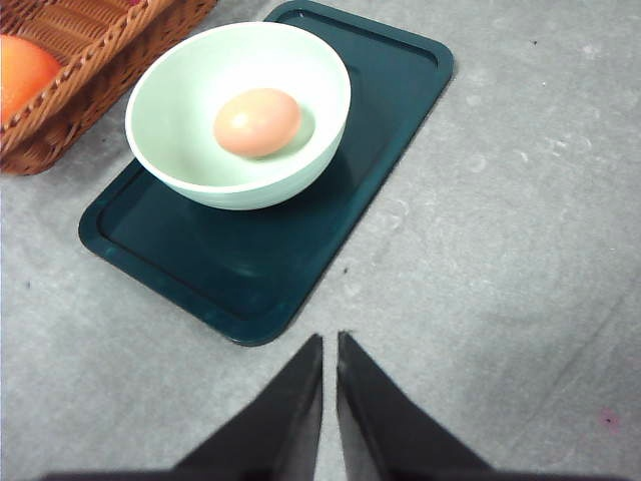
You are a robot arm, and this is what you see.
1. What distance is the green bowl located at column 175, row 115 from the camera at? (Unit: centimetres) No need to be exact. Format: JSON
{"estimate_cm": 30}
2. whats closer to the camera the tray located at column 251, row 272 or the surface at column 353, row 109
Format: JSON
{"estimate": "tray located at column 251, row 272"}
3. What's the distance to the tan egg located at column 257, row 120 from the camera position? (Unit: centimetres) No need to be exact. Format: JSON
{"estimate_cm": 29}
